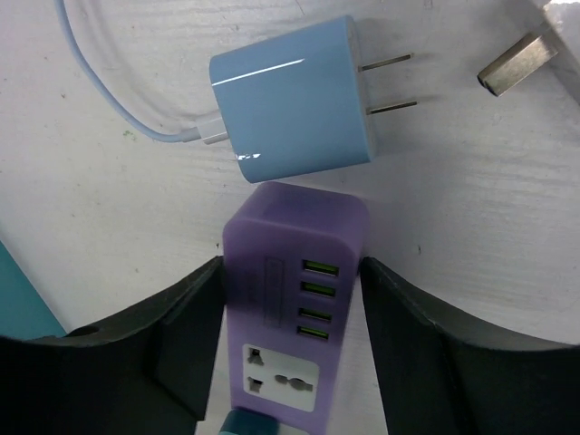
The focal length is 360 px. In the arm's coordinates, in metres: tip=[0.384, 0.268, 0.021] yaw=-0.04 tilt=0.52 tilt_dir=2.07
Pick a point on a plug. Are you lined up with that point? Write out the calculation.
Plug: pixel (291, 91)
Going straight down, the gripper lands at: (293, 265)
Error right in the picture ~ 0.006 m
Error up in the picture ~ 0.070 m
Picture right, in the arm's axes = (cos(yaw), sin(yaw)) = (cos(-0.04), sin(-0.04)) = (0.999, -0.040)
Picture up, in the arm's axes = (-sin(yaw), cos(yaw)) = (0.040, 0.999)
Move = error right * picture right + error up * picture up = 0.006 * (0.999, -0.040) + 0.070 * (0.040, 0.999) = (0.009, 0.070) m
Goal = tip + move = (0.384, 0.268) + (0.009, 0.070) = (0.393, 0.338) m
Length of the move = sqrt(0.009**2 + 0.070**2) = 0.071 m
Lined up (within 0.02 m)? 0.071 >= 0.02, so no
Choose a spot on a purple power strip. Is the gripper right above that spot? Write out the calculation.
Purple power strip: pixel (288, 226)
Going straight down, the gripper lands at: (293, 265)
Error right in the picture ~ 0.005 m
Error up in the picture ~ 0.028 m
Picture right, in the arm's axes = (cos(yaw), sin(yaw)) = (cos(-0.04), sin(-0.04)) = (0.999, -0.040)
Picture up, in the arm's axes = (-sin(yaw), cos(yaw)) = (0.040, 0.999)
Move = error right * picture right + error up * picture up = 0.005 * (0.999, -0.040) + 0.028 * (0.040, 0.999) = (0.006, 0.028) m
Goal = tip + move = (0.384, 0.268) + (0.006, 0.028) = (0.390, 0.296) m
Length of the move = sqrt(0.006**2 + 0.028**2) = 0.029 m
Lined up (within 0.02 m)? 0.029 >= 0.02, so no
